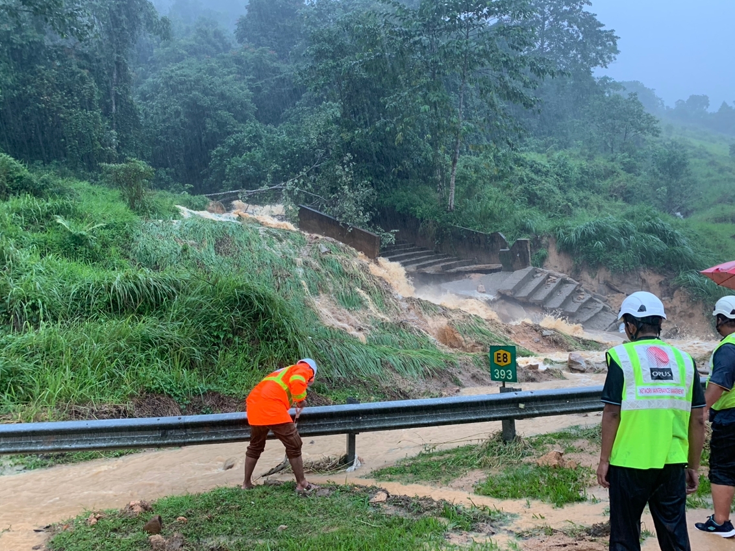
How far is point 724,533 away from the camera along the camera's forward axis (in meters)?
4.17

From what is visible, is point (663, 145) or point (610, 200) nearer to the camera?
point (610, 200)

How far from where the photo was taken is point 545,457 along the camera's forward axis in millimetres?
5737

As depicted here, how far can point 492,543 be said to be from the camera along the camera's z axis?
404cm

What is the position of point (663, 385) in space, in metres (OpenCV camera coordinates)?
(1.51, 0.56, 3.12)

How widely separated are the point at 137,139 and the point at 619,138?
2986cm

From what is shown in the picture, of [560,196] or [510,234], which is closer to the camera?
[510,234]

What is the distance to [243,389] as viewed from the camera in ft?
28.0

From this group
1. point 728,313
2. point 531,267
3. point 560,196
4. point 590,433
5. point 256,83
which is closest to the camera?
point 728,313

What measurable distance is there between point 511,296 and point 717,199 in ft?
75.3

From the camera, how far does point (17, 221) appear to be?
37.1ft

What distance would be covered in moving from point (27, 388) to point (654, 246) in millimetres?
23048

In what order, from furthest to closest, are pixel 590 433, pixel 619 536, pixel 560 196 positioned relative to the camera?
pixel 560 196 > pixel 590 433 > pixel 619 536

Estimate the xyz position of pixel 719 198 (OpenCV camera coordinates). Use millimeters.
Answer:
(20409, -4445, 35548)

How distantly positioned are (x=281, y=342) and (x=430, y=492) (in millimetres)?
4483

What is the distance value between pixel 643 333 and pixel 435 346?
9.36m

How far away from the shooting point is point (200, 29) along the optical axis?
147ft

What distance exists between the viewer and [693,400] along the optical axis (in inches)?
128

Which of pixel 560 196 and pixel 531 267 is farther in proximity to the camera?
pixel 560 196

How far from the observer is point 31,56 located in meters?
24.5

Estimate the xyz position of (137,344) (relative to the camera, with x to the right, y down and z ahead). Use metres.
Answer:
(-3.18, 0.95, 8.44)

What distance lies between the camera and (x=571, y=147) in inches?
1566

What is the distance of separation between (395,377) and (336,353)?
3.65 feet
